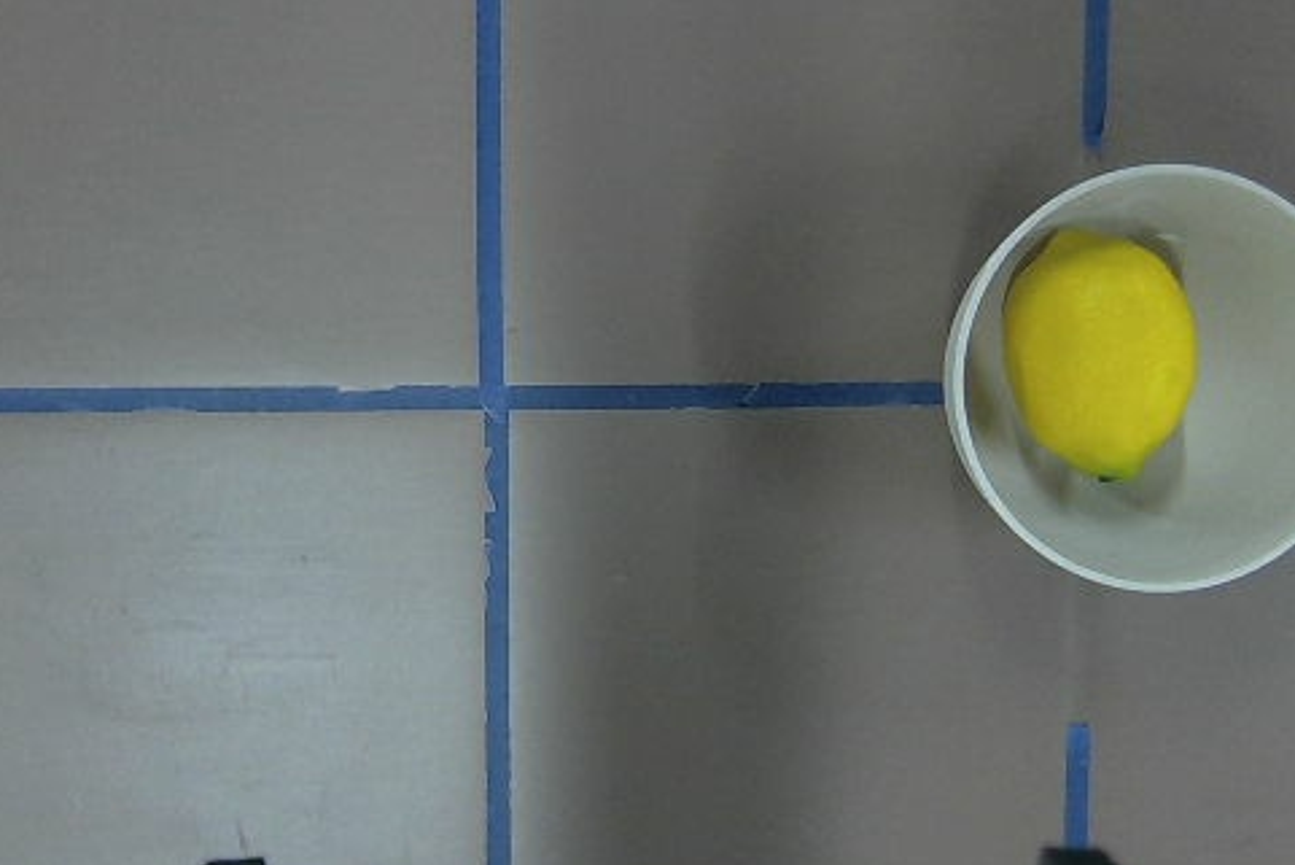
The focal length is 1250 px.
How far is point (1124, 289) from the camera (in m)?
0.45
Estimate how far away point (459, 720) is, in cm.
51.0
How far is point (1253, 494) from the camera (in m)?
0.47
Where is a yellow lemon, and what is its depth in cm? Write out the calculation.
Pixel: (1094, 319)
Endpoints: (1072, 466), (1123, 237)
Size in pixels = √((1123 − 1072)² + (466 − 237)²) = 235 px
Real size ≈ 8.7 cm
Depth = focal length × real size ÷ size in pixels = 1250 × 8.7 ÷ 235 = 46.3 cm
